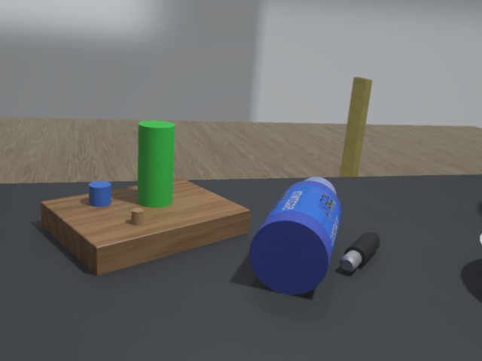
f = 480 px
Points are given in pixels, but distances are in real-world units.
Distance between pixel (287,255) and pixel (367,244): 0.074 m
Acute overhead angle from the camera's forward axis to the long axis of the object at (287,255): 15°
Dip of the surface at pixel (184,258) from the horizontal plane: 0°
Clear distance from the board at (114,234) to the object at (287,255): 0.019 m
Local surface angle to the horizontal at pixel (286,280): 90°
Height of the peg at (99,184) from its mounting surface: 0.014 m
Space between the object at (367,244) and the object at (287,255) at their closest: 0.008 m
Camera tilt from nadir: 73°
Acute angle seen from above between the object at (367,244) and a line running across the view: 58°
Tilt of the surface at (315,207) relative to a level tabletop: 22°
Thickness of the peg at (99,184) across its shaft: 0.014 m
